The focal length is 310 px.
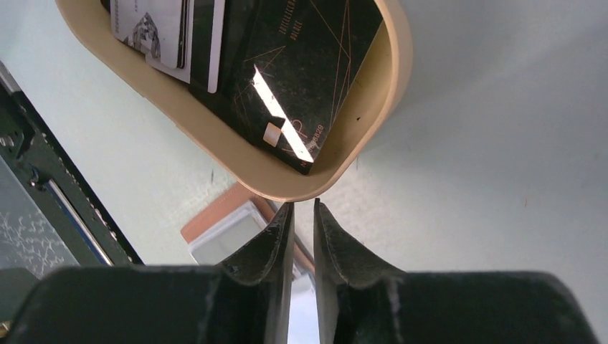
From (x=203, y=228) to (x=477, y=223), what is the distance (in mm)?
190

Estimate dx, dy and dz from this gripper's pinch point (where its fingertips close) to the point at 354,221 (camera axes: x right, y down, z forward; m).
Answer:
(0.030, 0.012, 0.032)

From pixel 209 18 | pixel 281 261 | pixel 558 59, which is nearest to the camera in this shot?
pixel 281 261

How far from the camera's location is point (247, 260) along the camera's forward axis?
0.256 ft

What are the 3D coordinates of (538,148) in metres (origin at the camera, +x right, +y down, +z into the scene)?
(0.096, -0.010, 0.127)

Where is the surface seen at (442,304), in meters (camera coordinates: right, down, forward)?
(0.014, 0.013, 0.031)

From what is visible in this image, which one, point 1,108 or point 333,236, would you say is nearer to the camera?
point 333,236

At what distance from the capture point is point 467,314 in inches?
1.18

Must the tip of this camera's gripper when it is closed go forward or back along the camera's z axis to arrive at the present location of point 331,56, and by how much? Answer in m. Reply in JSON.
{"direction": "back", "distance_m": 0.020}

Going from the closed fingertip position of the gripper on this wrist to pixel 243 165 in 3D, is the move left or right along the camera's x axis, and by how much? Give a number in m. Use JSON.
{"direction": "left", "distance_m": 0.030}

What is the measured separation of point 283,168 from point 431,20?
9.4 cm

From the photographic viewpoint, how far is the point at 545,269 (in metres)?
0.14

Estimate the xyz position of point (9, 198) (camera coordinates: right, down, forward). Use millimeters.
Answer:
(-409, 37, 421)

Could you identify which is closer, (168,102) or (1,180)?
(168,102)

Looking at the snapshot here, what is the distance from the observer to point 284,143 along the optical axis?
0.16 metres

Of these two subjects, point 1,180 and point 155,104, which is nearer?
point 155,104

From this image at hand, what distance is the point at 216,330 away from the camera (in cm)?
3.2

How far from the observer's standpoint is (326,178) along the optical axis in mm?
141

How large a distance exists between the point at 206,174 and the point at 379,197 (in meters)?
0.13

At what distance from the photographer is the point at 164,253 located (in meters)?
0.30

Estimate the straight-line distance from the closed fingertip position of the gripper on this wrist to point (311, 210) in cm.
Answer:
4.5

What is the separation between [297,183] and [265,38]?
0.07 metres

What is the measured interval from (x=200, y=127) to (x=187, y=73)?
32 millimetres

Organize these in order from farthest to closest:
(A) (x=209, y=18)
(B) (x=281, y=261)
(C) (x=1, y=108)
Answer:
(C) (x=1, y=108) > (A) (x=209, y=18) > (B) (x=281, y=261)

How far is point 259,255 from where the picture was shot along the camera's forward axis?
8.2 centimetres

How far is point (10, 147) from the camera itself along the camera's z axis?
1.134 ft

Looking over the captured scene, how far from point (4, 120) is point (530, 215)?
0.47 metres
